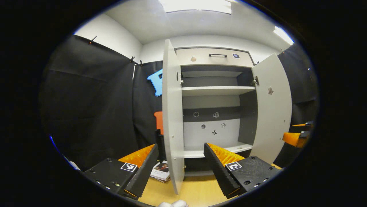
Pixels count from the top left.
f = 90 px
Q1. Can you tell how much farther the camera is from the spot at (x=212, y=46) than from the spot at (x=163, y=72)?
A1. About 226 mm

Q2. Check if the spot at (x=248, y=99) is closer to camera than the shoe cabinet at (x=213, y=56).
A2. No

Q3. If you measured straight from the spot at (x=248, y=99) to the spot at (x=131, y=127) with a ruler, what would you get?
A3. About 1065 mm

Q4. Determine the distance from the spot at (x=244, y=80) to the spot at (x=212, y=46).
A4. About 342 mm

Q5. From the camera, how far is the spot at (x=244, y=80)?
A5. About 517 mm

